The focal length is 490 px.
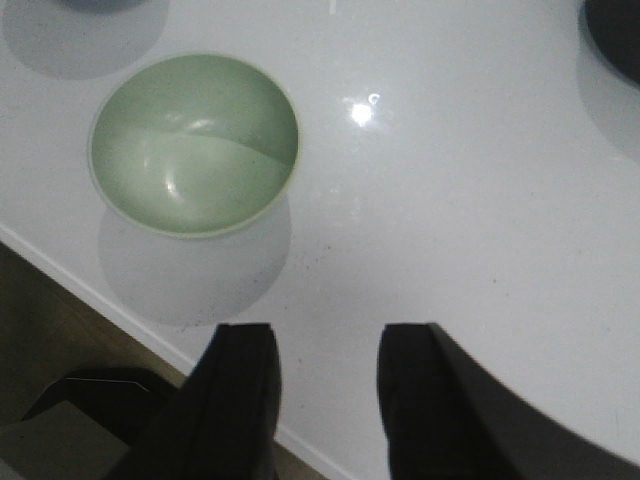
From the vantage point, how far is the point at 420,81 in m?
0.40

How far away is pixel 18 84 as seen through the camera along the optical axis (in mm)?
391

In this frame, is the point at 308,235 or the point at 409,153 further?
the point at 409,153

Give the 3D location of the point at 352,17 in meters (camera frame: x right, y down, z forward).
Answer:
(0.030, -0.178, 0.419)

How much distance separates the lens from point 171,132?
35.4 centimetres

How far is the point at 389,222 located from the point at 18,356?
975 mm

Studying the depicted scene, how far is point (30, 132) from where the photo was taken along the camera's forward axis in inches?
14.88

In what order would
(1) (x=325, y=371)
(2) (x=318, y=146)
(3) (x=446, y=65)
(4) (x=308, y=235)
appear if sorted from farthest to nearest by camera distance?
1. (3) (x=446, y=65)
2. (2) (x=318, y=146)
3. (4) (x=308, y=235)
4. (1) (x=325, y=371)

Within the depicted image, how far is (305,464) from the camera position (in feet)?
1.02

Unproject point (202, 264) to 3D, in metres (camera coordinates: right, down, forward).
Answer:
(-0.080, 0.025, 0.346)

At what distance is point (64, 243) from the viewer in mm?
351

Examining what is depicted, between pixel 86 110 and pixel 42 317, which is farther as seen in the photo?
pixel 42 317

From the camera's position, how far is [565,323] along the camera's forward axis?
13.37 inches

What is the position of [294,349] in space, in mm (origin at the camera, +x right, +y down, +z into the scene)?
(-15, 81, 331)

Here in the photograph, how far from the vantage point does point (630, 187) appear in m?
0.37

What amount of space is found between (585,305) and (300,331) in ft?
0.65

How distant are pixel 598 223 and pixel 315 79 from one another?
0.787 ft

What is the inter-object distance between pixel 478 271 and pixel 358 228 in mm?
90

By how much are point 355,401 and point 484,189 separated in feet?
0.59

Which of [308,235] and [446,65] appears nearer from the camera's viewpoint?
[308,235]

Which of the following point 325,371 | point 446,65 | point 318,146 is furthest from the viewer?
point 446,65

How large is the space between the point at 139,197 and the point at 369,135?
17.6 cm

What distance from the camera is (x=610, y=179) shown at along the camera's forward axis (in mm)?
374
